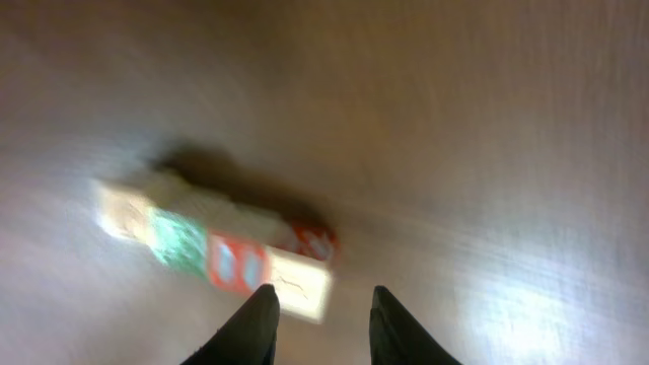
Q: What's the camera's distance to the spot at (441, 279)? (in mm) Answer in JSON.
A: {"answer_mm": 173}
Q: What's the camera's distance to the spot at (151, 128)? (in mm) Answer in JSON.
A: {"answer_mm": 176}
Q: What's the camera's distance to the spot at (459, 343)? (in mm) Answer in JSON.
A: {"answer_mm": 185}
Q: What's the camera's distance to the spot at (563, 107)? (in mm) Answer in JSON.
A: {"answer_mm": 134}
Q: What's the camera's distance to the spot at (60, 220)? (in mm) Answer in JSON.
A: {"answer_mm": 215}
